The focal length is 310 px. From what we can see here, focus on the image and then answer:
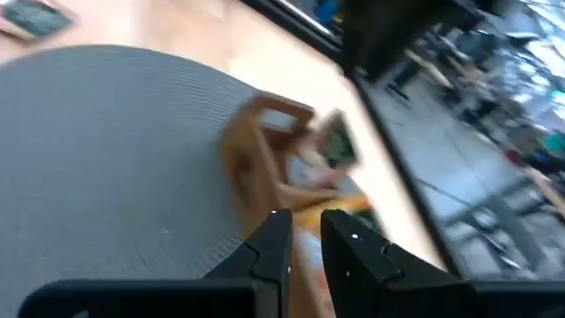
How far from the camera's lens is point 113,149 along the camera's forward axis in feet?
0.693

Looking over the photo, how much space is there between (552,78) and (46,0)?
3.819 meters

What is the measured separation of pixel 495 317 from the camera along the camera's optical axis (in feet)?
0.122

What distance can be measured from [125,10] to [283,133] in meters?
0.214

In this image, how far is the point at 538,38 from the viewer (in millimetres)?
2874

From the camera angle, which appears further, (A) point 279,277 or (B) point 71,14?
(B) point 71,14

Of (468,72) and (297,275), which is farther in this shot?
(468,72)

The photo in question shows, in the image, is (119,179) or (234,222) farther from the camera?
(234,222)

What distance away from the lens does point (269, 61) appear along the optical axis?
472 mm

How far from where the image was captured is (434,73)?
337.5 cm

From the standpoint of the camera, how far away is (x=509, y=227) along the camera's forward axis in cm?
218.8

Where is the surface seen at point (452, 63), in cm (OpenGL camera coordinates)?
(176.0, 99.0, -327.3)

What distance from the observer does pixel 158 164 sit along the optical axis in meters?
0.226

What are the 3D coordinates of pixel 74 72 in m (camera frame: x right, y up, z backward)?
(-0.155, 0.064, -0.231)

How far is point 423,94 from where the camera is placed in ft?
11.426

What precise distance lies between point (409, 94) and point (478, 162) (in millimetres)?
1006

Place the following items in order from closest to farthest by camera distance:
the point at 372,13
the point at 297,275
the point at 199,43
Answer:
the point at 297,275, the point at 372,13, the point at 199,43

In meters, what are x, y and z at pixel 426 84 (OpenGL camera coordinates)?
(1.571, 0.811, -3.452)

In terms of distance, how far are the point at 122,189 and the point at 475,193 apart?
3271 millimetres

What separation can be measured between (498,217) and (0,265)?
2.738 meters

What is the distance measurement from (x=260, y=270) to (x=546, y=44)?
12.552ft

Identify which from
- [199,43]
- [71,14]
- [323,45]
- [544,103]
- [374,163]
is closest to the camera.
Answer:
[71,14]

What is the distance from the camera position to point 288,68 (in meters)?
0.499
